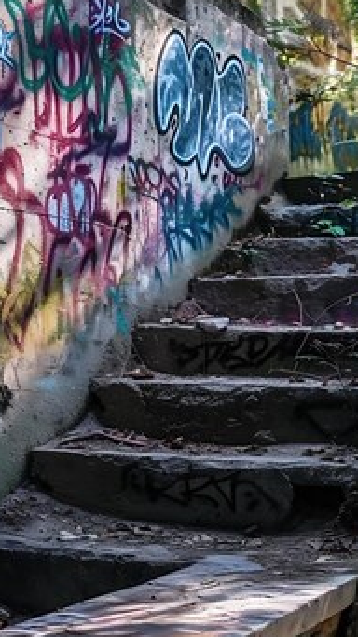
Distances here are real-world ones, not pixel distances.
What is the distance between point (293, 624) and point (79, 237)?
8.08 feet

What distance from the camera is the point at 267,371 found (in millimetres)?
5211

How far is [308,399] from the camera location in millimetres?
4683

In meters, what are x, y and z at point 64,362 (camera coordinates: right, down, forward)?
(-0.48, 0.19, 4.94)

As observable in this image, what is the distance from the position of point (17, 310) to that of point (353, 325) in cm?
175

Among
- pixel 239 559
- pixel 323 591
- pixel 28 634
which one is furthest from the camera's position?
pixel 239 559

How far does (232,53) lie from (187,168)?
1.09 meters

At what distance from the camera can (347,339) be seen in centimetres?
513

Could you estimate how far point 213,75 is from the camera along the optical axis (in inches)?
260

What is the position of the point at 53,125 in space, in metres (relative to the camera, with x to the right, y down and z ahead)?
(-0.52, -0.79, 4.86)

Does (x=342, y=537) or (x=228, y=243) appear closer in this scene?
(x=342, y=537)

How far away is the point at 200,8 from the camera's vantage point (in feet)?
21.5

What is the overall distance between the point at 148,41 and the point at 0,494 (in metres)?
2.46

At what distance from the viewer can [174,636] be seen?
269 centimetres

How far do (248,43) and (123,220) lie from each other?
7.28 feet

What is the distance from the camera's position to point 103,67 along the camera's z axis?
5270mm

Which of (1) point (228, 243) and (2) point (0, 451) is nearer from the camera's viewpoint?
(2) point (0, 451)

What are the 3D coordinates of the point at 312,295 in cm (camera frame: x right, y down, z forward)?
(66, -11, 576)

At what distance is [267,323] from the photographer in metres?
5.76

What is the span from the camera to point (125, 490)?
4.51 metres

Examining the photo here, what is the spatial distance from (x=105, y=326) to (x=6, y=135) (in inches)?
43.1

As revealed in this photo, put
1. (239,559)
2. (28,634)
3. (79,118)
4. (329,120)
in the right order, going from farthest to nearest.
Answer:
(329,120) → (79,118) → (239,559) → (28,634)

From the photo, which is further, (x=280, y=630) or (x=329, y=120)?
(x=329, y=120)
